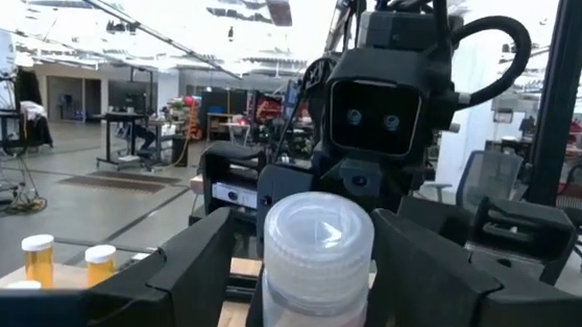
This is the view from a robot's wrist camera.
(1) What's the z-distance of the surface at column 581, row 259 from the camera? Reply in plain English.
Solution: 303 cm.
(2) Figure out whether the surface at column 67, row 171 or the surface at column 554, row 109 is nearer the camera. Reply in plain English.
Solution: The surface at column 554, row 109 is nearer.
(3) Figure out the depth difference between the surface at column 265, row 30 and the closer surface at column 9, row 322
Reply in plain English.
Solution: 492 cm.
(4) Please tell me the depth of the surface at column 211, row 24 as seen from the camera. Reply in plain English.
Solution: 493 cm.
